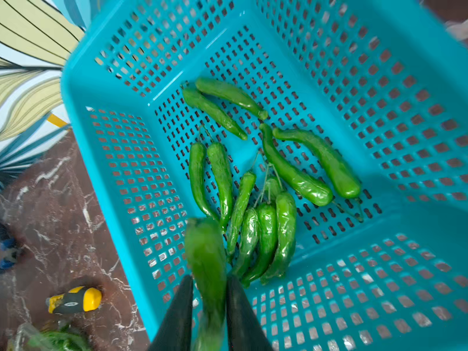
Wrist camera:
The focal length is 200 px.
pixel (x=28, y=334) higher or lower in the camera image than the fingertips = lower
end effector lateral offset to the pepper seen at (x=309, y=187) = right 0.10 m
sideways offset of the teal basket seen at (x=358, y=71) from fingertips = right 0.11 m
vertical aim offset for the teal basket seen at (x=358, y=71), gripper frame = up 0.09 m
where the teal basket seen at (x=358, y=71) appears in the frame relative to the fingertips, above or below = above
